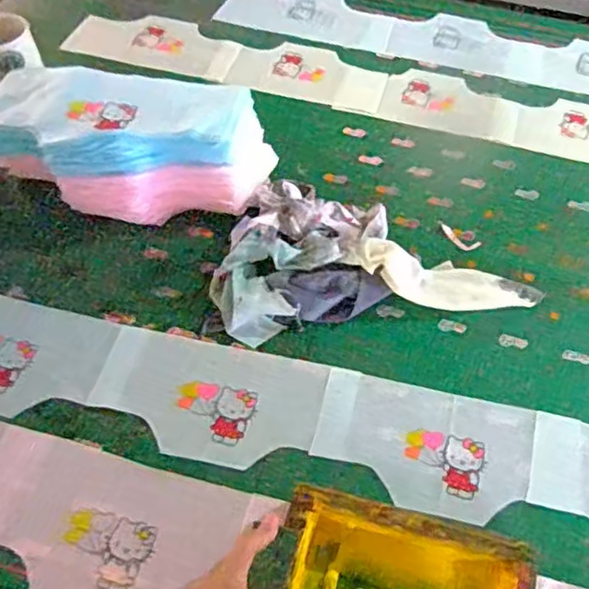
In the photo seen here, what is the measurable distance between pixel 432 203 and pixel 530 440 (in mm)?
351

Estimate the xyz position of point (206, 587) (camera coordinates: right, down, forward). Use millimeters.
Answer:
(-68, 232, 520)

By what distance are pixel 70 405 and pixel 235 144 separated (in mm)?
364

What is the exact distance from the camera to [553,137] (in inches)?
35.84

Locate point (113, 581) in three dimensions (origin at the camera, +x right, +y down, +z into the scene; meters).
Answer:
(-0.165, 0.264, 0.614)

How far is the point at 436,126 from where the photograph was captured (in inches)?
36.99

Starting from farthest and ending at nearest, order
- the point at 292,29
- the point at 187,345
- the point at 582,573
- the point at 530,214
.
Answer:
the point at 292,29 → the point at 530,214 → the point at 187,345 → the point at 582,573

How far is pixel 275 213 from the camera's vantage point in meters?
0.778

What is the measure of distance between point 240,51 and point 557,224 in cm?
57.1

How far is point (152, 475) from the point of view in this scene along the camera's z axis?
653 millimetres

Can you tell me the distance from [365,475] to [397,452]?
1.58 inches

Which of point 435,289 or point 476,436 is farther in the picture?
point 435,289

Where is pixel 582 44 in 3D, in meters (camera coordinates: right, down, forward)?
(0.499, -0.433, 1.034)

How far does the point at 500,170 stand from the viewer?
0.877 metres

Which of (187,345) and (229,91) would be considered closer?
(187,345)

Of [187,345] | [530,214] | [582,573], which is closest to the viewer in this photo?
[582,573]

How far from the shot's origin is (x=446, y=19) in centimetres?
107.6

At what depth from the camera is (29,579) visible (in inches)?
24.14

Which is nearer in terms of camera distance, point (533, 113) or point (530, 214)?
point (530, 214)

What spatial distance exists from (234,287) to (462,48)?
2.021 ft

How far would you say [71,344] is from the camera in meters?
0.751

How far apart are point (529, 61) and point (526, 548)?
31.53 inches

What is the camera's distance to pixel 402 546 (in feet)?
1.951
